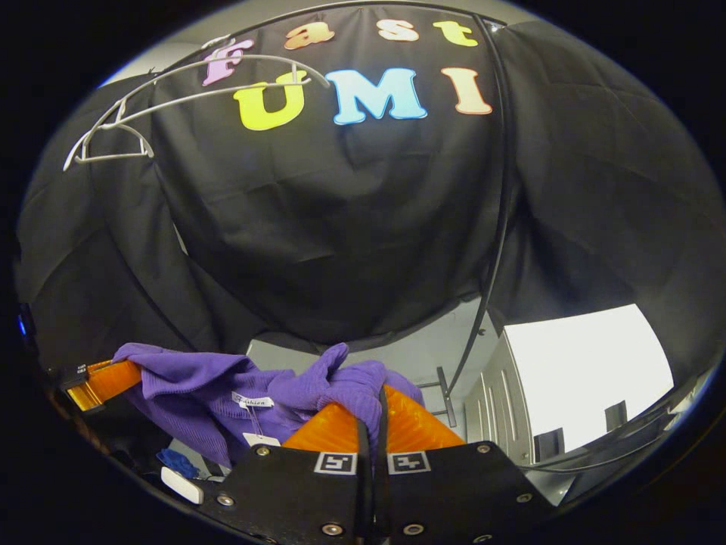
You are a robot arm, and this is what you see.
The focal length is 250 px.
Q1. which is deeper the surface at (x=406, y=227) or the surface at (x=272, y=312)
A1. surface at (x=272, y=312)

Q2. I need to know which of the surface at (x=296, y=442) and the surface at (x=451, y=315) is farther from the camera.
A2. surface at (x=451, y=315)

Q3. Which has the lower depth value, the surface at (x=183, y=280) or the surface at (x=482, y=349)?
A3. surface at (x=183, y=280)

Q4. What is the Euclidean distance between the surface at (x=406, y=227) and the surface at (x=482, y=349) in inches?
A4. 31.6

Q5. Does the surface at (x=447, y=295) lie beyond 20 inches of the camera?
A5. yes

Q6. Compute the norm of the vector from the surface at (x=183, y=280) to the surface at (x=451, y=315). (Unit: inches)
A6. 57.4

